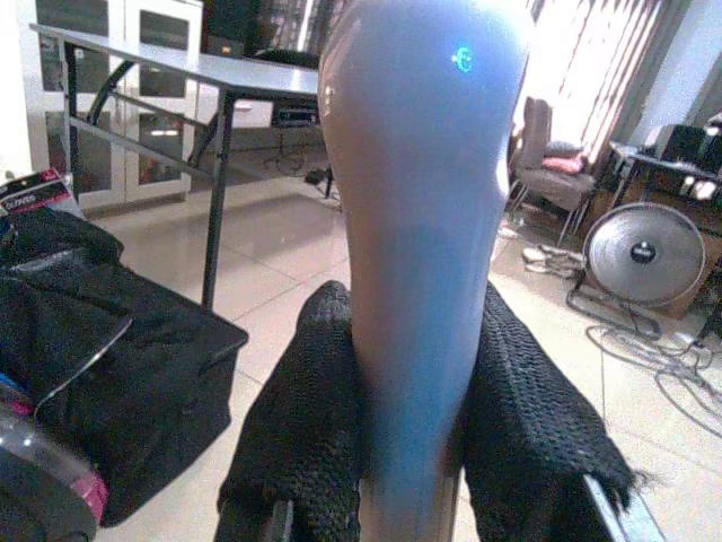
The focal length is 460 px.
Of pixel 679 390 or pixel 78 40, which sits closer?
pixel 78 40

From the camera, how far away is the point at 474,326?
0.066 metres

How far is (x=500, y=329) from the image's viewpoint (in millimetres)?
75

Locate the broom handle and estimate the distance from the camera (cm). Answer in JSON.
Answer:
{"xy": [423, 226], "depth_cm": 6.0}

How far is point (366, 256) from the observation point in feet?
0.210

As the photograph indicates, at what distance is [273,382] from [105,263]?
1.173 meters

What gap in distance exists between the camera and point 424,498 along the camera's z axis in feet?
0.252

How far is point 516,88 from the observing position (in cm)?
6.2

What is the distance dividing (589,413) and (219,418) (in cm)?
96.0

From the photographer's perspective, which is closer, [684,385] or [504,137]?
[504,137]

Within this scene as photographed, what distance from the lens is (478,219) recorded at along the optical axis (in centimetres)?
6.2

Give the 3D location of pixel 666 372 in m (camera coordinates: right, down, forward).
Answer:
(1.057, 0.347, 1.600)

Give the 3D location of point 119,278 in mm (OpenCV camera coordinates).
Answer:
(-537, 12, 1003)

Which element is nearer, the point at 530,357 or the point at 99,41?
the point at 530,357

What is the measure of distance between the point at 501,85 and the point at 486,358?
0.041m

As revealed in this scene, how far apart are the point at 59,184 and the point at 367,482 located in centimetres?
123.9

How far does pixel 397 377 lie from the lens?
6.5cm

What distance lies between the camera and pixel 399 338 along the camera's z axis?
64 millimetres
